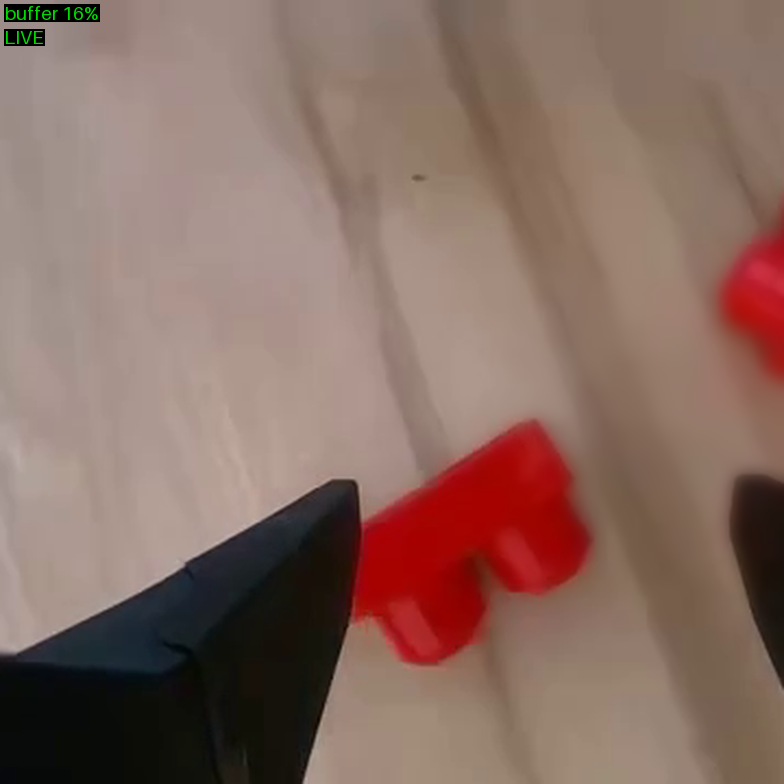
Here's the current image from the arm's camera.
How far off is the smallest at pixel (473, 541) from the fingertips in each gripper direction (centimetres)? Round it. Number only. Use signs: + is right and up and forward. -1, -4, 6
